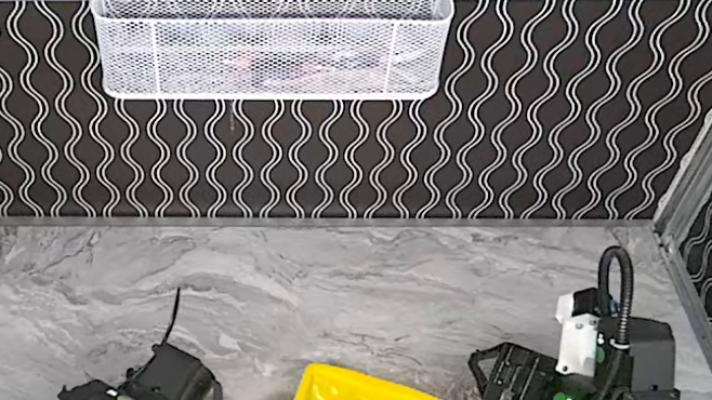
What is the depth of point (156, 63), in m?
0.900
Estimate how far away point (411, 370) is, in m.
1.065
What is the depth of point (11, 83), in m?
1.096
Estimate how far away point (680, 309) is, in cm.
112.9
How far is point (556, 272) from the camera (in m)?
1.172
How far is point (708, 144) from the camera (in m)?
1.122
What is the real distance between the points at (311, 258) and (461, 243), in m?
0.229
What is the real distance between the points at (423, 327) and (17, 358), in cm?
55.3
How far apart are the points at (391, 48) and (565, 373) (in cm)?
39.5
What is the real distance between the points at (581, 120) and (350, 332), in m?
0.443
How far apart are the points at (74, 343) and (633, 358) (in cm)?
69.0
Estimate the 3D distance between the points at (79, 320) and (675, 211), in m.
0.897
